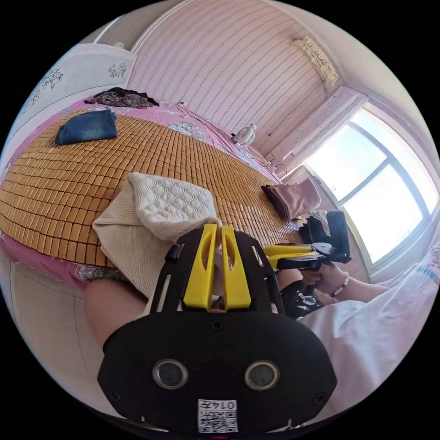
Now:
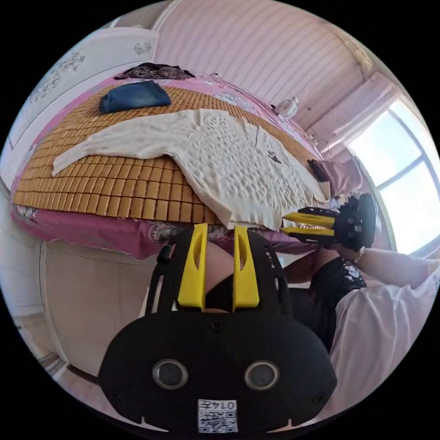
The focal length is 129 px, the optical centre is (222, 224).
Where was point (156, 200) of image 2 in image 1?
[77, 243]
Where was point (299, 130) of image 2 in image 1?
[257, 156]
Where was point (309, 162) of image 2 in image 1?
[263, 188]
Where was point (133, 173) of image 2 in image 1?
[63, 214]
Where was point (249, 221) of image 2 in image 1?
hidden
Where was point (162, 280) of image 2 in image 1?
on the gripper
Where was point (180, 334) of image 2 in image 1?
on the gripper
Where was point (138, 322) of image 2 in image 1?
on the gripper
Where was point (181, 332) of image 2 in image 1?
on the gripper
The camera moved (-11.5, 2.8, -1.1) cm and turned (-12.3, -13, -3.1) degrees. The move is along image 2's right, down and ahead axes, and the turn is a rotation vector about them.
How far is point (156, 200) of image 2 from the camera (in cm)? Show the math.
Same point in image 1: (77, 243)
Lens distortion: too large to triangulate
Estimated depth: about 22.4 cm
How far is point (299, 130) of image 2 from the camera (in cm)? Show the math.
Same point in image 1: (257, 156)
Lens distortion: too large to triangulate
Estimated depth: about 110.3 cm
